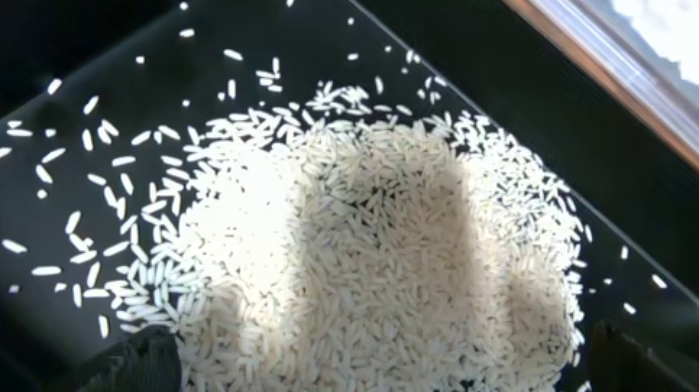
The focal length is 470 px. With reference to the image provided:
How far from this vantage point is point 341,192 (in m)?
0.17

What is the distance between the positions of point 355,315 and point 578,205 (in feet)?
0.35

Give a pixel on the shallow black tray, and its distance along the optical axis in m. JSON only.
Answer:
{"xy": [85, 51], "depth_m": 0.156}

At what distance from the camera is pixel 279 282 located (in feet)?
0.49

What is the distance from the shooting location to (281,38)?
0.596 feet

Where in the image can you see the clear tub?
(666,93)

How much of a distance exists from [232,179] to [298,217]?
25 millimetres

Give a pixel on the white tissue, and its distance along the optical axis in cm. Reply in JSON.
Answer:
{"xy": [666, 14], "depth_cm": 20.8}

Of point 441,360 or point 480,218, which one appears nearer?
point 441,360

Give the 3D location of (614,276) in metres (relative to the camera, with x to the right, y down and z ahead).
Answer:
(0.107, 0.033, 0.184)

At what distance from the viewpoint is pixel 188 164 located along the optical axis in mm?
156

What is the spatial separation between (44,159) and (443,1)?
0.479 feet

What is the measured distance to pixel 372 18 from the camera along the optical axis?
0.647 feet

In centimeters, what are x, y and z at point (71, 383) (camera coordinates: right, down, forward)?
(-3.9, 2.6, 6.9)

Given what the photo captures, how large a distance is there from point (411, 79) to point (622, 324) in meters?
0.13

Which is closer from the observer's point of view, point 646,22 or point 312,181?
point 312,181

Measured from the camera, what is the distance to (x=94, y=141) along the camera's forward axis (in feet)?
0.49

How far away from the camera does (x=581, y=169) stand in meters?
0.18

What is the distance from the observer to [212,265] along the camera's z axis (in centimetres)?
14.6

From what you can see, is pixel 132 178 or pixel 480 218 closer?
pixel 132 178
